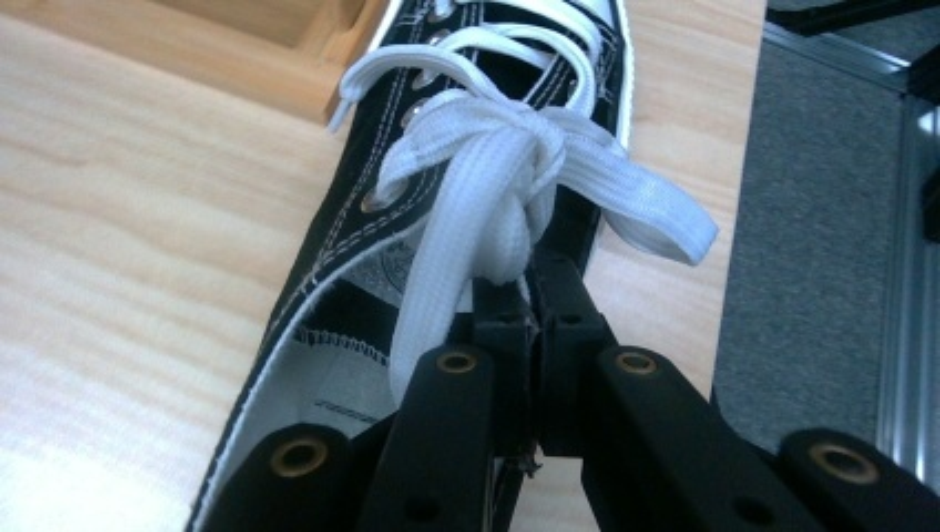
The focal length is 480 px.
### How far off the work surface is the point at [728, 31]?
0.0 inches

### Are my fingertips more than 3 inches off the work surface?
No

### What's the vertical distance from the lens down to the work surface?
6.2 inches

